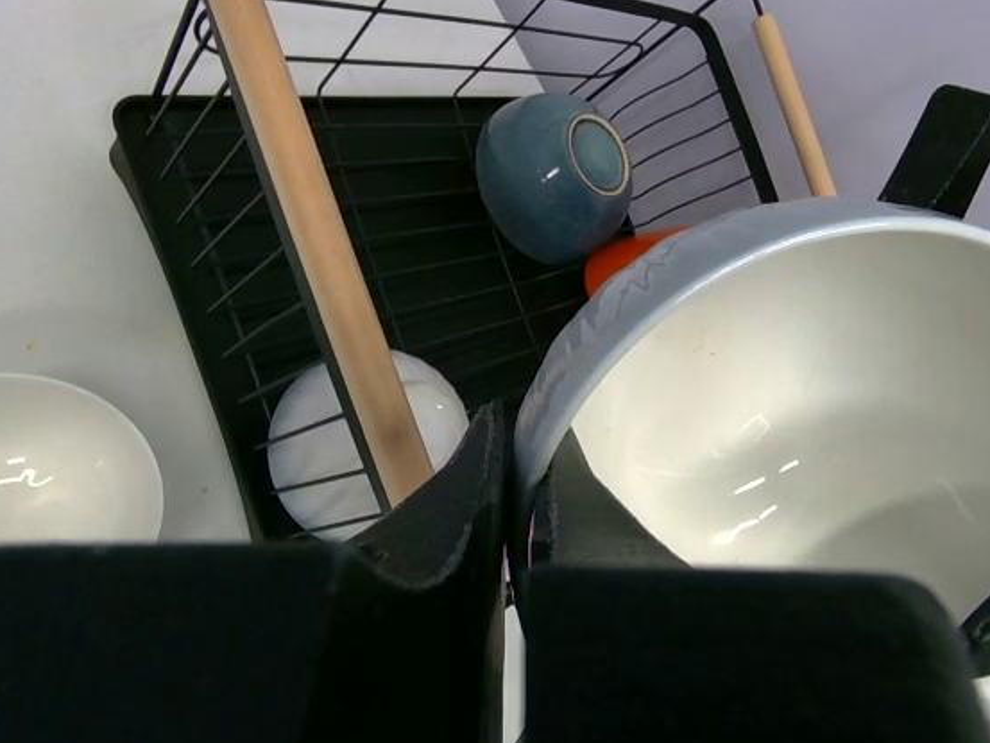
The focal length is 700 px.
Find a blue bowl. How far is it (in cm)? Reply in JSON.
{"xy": [554, 169], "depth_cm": 51.5}
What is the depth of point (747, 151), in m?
0.597
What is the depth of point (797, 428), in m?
0.173
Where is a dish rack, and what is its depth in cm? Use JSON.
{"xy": [398, 43], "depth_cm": 57.7}
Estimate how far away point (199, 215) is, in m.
0.400
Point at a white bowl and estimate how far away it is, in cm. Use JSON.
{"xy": [76, 477], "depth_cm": 32.8}
